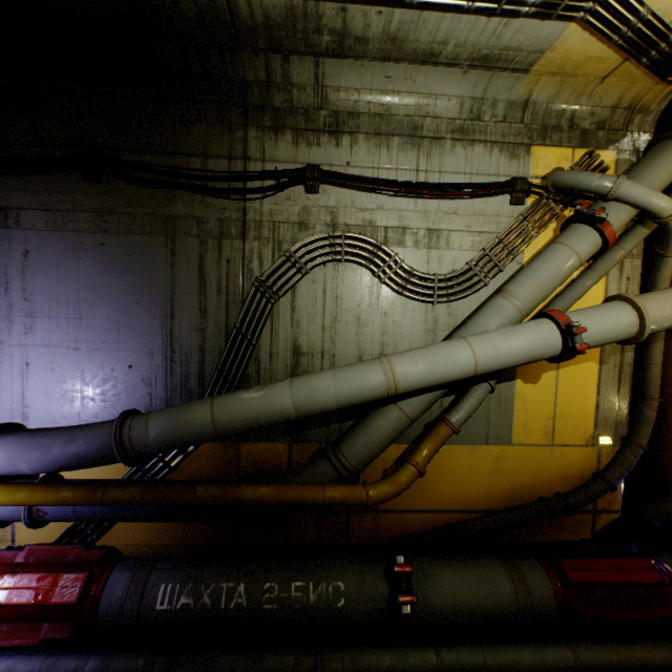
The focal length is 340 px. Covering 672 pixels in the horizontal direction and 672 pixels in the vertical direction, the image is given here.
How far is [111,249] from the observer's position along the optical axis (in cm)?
469

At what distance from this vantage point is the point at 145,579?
3887 mm

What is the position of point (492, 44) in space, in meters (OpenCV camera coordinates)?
(1.88, -3.48, 4.02)

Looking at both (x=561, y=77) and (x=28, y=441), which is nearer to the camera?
(x=28, y=441)

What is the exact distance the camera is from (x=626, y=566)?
425 centimetres

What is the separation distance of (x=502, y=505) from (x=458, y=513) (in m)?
0.71

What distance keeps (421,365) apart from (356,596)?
2.79 meters

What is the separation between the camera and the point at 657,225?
4738mm

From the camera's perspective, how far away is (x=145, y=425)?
12.1ft

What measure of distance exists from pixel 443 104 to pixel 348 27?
1.69 meters

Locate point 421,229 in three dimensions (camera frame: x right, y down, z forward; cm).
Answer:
(125, -156, 492)

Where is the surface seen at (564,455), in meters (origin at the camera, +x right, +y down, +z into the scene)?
(3.57, 1.86, 5.25)

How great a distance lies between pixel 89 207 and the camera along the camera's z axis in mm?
4637

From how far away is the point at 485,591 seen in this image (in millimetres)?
4004

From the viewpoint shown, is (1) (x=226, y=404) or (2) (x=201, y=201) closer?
(1) (x=226, y=404)

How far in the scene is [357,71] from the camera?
14.7 feet

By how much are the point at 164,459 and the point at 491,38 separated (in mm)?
6833

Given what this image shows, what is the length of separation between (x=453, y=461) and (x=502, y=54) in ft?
18.1

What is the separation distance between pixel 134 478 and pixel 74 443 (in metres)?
1.46

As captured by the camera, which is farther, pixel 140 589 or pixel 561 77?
pixel 561 77

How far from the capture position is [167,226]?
4.71 metres
